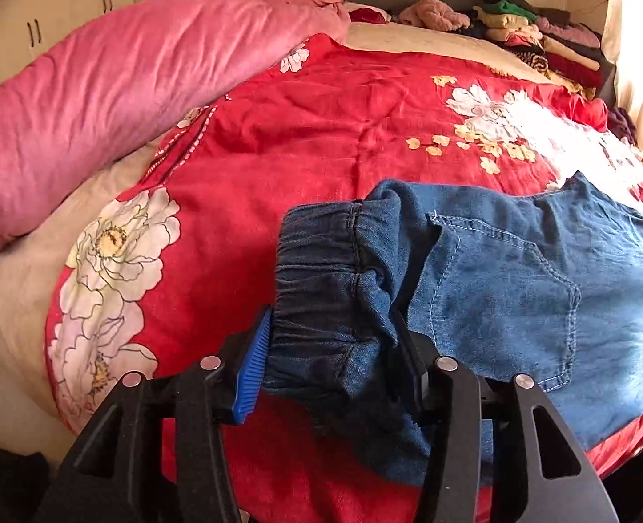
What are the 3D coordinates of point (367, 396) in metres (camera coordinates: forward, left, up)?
(0.084, -0.015, -0.046)

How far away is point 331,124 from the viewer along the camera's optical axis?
0.250m

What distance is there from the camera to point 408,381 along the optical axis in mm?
75

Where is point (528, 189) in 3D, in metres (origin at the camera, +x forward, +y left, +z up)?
(0.191, -0.189, 0.062)

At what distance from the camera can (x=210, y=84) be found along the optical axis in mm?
311

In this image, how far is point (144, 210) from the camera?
0.188m

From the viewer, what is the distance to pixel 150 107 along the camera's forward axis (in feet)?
0.831

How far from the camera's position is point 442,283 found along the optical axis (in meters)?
0.114

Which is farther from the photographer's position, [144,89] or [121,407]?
[144,89]

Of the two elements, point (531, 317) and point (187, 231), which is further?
point (187, 231)

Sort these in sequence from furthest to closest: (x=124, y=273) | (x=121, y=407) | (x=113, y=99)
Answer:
(x=113, y=99)
(x=124, y=273)
(x=121, y=407)

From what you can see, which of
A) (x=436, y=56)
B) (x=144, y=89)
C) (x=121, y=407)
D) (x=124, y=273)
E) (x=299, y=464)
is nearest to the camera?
(x=121, y=407)

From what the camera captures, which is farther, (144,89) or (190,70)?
(190,70)

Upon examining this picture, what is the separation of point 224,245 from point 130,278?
72 millimetres

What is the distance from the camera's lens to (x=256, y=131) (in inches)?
10.04

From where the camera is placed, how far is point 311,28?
45.9 cm

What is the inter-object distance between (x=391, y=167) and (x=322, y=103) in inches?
5.00

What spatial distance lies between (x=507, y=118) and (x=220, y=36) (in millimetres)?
428

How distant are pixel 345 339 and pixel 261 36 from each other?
1.615ft

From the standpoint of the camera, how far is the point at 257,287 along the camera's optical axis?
148mm

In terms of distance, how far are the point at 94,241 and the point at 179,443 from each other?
0.195 metres

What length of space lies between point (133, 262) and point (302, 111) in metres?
0.223

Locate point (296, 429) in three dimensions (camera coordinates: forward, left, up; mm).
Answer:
(111, 12, -79)
